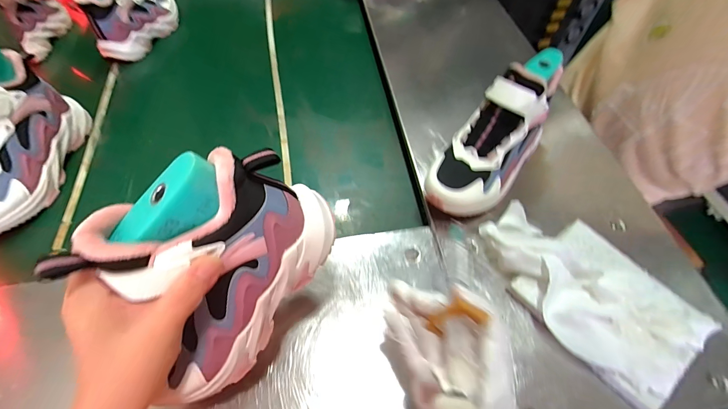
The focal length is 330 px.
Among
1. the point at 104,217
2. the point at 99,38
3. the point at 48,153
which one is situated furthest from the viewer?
the point at 99,38

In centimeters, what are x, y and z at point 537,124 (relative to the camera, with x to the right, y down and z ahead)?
(21.8, -10.1, 41.0)

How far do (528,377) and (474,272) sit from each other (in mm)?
118

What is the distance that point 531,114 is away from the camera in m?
0.389

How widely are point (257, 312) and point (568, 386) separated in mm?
310

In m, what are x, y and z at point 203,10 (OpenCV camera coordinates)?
(-0.379, -0.458, 0.770)

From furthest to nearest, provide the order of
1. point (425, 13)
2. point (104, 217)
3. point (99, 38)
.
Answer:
point (425, 13), point (99, 38), point (104, 217)

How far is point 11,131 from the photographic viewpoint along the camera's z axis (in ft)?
1.456

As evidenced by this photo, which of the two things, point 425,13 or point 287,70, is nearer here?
point 287,70

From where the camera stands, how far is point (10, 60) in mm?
451

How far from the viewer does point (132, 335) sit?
8.12 inches

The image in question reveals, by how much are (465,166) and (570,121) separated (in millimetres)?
319

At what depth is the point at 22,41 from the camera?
0.630 m

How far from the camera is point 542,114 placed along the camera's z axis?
15.78 inches

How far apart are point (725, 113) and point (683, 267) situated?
0.212 metres

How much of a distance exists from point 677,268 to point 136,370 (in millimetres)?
560

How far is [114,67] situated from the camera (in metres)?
0.642

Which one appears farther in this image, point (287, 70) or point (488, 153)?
point (287, 70)

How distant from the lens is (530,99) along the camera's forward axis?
1.159 feet

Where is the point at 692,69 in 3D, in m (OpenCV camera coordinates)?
(0.423, -0.174, 0.419)

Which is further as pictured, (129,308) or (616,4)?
(616,4)

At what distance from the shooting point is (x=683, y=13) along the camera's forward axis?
409 millimetres

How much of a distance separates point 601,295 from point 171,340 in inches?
15.61
